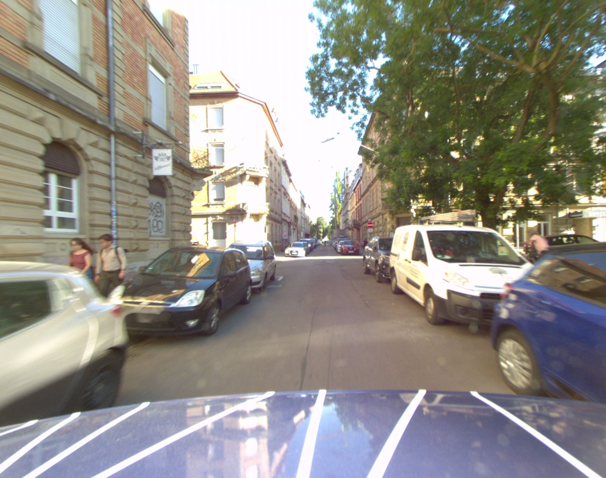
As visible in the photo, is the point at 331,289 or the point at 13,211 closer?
the point at 13,211

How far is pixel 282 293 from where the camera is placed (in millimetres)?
9640

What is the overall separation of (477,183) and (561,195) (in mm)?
2459

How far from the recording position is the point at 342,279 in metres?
12.1

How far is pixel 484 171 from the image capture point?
9626mm

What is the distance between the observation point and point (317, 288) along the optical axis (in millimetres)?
10292

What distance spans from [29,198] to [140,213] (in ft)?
11.0

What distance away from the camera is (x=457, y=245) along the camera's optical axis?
636cm

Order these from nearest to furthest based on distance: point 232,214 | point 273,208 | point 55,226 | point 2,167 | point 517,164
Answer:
point 2,167, point 55,226, point 517,164, point 232,214, point 273,208

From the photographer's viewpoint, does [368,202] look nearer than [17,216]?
No

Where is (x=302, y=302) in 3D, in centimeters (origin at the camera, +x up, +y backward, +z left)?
(-175, -812, -1)

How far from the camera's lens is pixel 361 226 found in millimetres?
50324

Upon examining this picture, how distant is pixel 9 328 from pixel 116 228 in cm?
722

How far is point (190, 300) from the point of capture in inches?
191

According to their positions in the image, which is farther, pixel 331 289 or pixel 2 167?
pixel 331 289

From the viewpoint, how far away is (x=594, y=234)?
79.3ft

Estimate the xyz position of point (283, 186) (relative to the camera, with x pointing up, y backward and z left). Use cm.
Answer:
(715, -4078, 252)

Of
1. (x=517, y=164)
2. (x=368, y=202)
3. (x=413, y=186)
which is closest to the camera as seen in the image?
(x=517, y=164)

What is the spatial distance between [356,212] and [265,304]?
169 feet

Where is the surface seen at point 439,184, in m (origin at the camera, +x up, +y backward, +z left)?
(2.34, -12.36, -5.95)

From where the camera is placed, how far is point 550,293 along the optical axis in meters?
2.36

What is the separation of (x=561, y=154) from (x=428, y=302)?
27.8 feet

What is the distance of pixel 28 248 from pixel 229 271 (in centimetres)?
391
